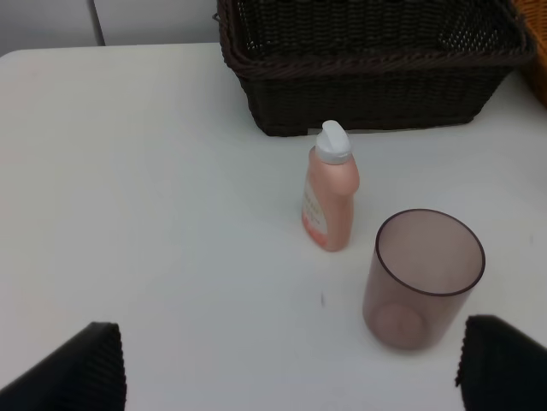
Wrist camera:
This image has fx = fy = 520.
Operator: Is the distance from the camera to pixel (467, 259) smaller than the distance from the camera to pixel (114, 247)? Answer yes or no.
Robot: yes
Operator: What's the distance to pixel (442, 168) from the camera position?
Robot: Pixel (442, 168) lies at roughly 0.532 m from the camera.
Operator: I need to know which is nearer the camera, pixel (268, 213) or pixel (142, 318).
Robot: The nearer to the camera, of pixel (268, 213) and pixel (142, 318), is pixel (142, 318).
